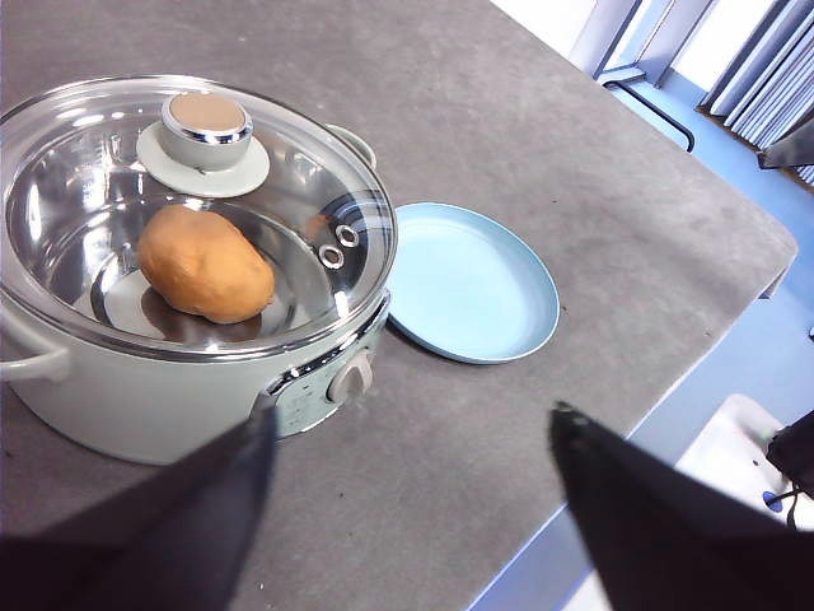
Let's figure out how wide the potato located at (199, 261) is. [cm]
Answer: 8.9 centimeters
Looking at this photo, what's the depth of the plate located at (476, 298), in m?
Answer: 0.564 meters
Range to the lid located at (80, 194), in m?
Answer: 0.375 meters
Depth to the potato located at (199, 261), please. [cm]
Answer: 35.7 centimeters
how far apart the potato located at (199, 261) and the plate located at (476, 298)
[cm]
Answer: 28.3 centimeters
